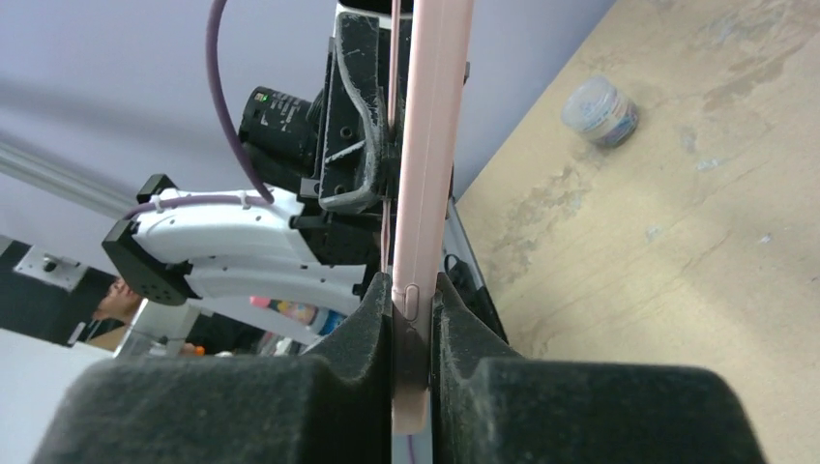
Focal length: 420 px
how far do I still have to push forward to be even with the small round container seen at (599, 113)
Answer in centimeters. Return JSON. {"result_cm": 27.5}
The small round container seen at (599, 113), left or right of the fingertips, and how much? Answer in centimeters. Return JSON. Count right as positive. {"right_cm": 18.2}
